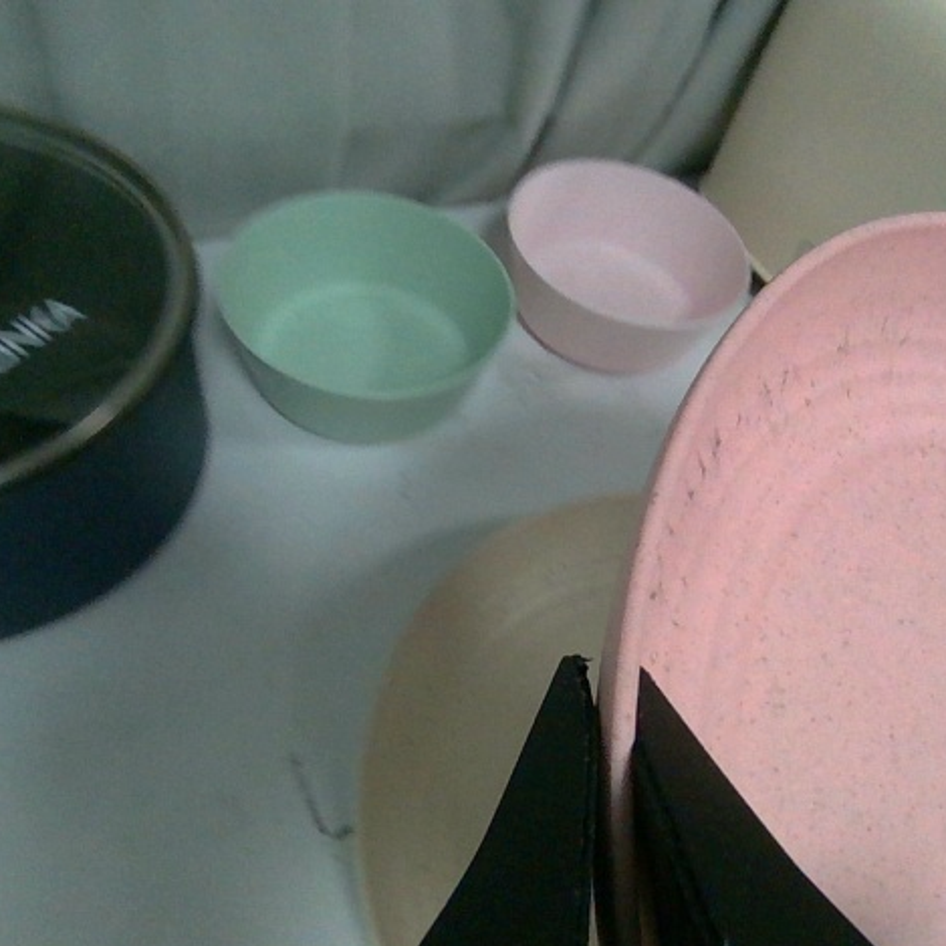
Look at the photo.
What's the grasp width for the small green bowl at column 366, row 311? About 11.7 cm across.
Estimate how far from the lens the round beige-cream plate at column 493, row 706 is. The round beige-cream plate at column 493, row 706 sits about 26.8 cm away.
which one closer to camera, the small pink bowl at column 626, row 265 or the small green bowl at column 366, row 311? The small green bowl.
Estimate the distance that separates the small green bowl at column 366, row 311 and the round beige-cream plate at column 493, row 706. The distance is about 19.5 cm.
